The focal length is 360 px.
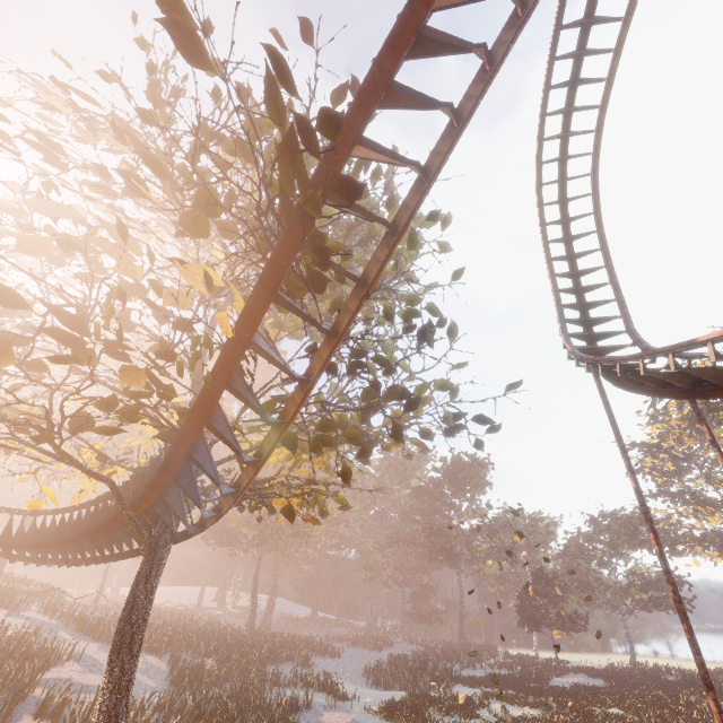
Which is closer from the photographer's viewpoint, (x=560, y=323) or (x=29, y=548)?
(x=560, y=323)

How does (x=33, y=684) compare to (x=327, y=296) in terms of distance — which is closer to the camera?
(x=327, y=296)

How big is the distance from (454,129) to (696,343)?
6.12 meters

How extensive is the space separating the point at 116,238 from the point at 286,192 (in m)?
2.70

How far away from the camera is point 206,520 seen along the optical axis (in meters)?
8.03

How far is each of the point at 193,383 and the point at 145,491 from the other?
3.06m

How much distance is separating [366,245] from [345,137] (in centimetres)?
728

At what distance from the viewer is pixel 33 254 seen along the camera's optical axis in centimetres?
435

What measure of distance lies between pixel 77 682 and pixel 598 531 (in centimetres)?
6127

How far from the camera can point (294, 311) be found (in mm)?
5793

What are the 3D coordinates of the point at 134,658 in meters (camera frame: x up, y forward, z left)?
(-6.01, 7.32, 4.59)

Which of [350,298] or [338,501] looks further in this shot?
[338,501]

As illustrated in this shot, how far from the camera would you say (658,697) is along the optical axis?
2684 centimetres

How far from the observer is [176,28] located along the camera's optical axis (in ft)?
13.6

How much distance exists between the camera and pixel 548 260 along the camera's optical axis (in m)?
15.6

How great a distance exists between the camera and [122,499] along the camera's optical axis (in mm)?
7805

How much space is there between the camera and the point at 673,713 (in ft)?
74.6

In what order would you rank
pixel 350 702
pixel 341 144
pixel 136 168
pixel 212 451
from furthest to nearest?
pixel 212 451 → pixel 350 702 → pixel 136 168 → pixel 341 144

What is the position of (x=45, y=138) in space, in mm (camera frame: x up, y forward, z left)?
(4248, 6883, 6012)

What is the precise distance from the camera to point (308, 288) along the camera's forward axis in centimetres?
633

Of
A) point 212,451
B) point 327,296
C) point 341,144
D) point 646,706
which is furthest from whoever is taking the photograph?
point 212,451

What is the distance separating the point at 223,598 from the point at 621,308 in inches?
3309

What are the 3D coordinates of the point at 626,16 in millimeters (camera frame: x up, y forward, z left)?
(11203, 11734, -8599)
